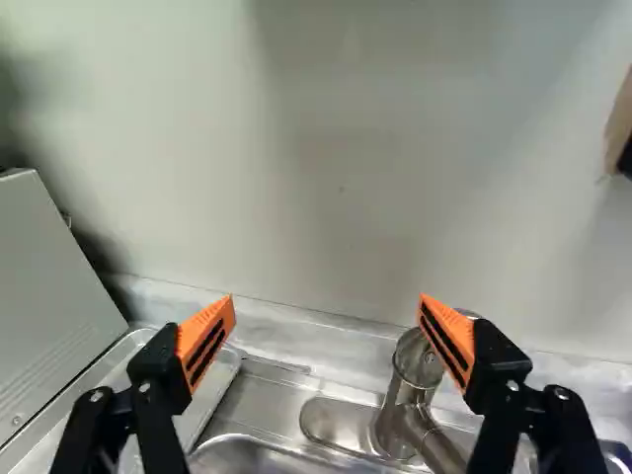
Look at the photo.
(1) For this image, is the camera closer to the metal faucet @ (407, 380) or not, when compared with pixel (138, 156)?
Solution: yes
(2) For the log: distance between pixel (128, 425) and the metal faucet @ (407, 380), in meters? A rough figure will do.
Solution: 0.21 m
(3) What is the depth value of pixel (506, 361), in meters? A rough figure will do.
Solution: 0.11 m
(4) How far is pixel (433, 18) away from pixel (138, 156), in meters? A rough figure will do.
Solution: 0.37 m
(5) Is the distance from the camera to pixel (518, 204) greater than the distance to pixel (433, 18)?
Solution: yes
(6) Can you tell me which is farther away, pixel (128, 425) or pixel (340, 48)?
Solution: pixel (340, 48)
